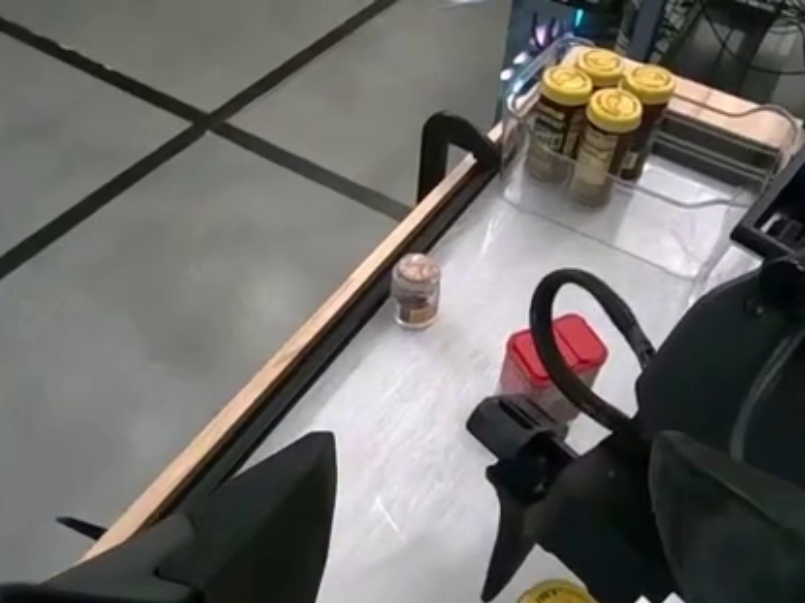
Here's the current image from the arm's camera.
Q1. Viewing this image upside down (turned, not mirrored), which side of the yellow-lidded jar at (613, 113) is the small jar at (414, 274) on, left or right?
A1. right

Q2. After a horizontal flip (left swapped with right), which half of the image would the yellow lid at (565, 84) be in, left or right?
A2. left

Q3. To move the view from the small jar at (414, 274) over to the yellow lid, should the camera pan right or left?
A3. right

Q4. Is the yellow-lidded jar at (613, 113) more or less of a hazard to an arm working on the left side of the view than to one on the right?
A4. less

